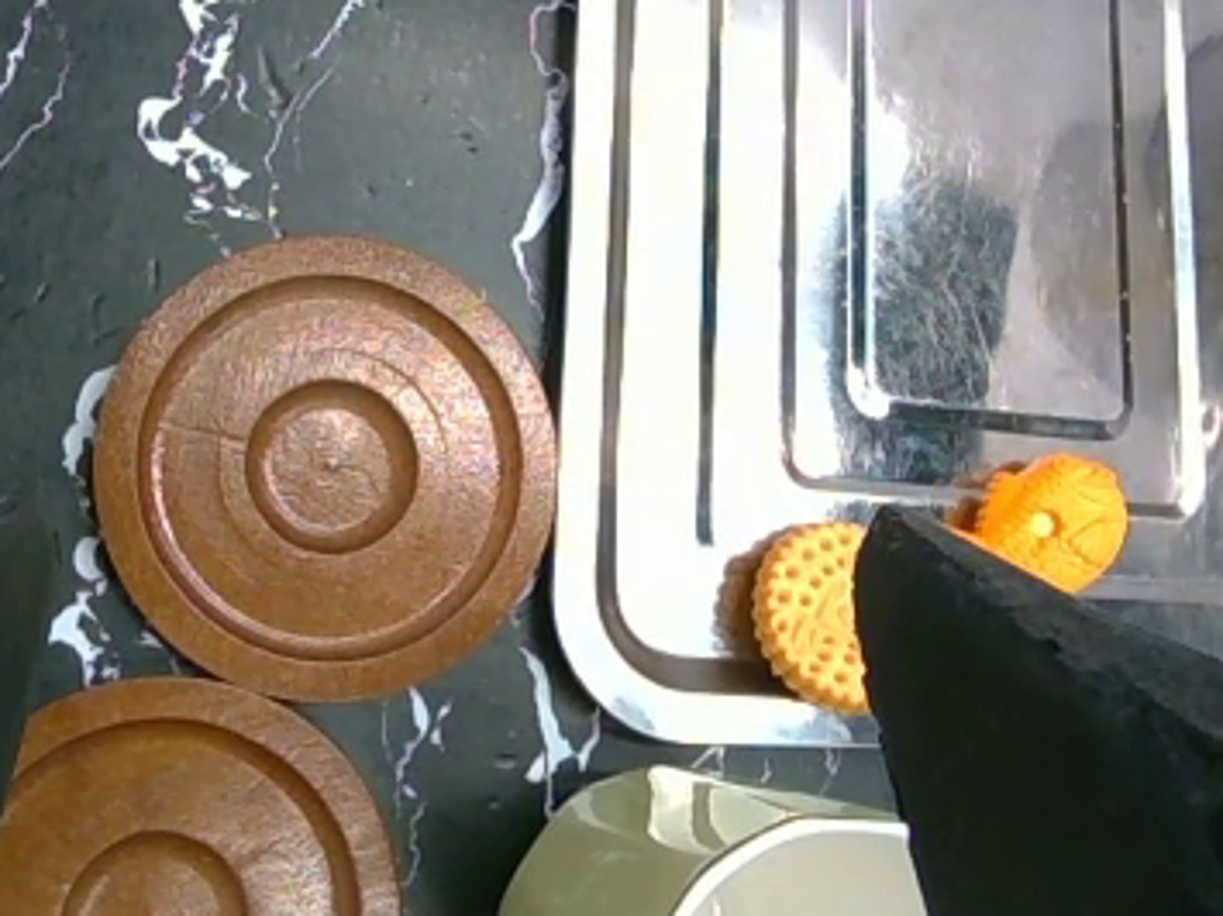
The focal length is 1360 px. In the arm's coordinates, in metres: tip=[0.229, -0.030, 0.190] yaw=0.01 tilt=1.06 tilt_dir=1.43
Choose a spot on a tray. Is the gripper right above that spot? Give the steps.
Tray: pixel (976, 67)
Where the gripper would land: (272, 560)
Offset right in the image ≈ 0.199 m
Offset up in the image ≈ 0.143 m
Image right, in the arm's axes = (cos(yaw), sin(yaw)) = (cos(0.01), sin(0.01)) = (1.000, 0.010)
Image up, in the arm's axes = (-sin(yaw), cos(yaw)) = (-0.010, 1.000)
Move = offset right × image right + offset up × image up = 0.199 × (1.000, 0.010) + 0.143 × (-0.010, 1.000) = (0.198, 0.145) m
Target = tip + move = (0.229, -0.030) + (0.198, 0.145) = (0.427, 0.115) m
Length of the move = √(0.198² + 0.145²) = 0.245 m
Lined up (within 0.02 m)? 0.245 ≥ 0.02, so no
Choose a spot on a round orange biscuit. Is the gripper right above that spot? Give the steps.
Round orange biscuit: pixel (807, 576)
Where the gripper would land: (272, 560)
Offset right in the image ≈ 0.131 m
Offset up in the image ≈ -0.003 m
Image right, in the arm's axes = (cos(yaw), sin(yaw)) = (cos(0.01), sin(0.01)) = (1.000, 0.010)
Image up, in the arm's axes = (-sin(yaw), cos(yaw)) = (-0.010, 1.000)
Move = offset right × image right + offset up × image up = 0.131 × (1.000, 0.010) + (-0.003) × (-0.010, 1.000) = (0.131, -0.002) m
Target = tip + move = (0.229, -0.030) + (0.131, -0.002) = (0.360, -0.032) m
Length of the move = √(0.131² + (-0.002)²) = 0.131 m
Lined up (within 0.02 m)? 0.131 ≥ 0.02, so no
